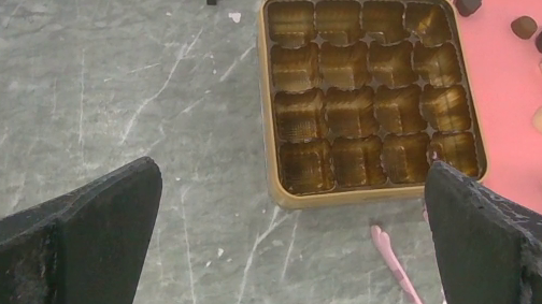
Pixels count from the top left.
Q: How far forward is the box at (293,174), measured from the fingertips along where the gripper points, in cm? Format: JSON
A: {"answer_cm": 13.2}
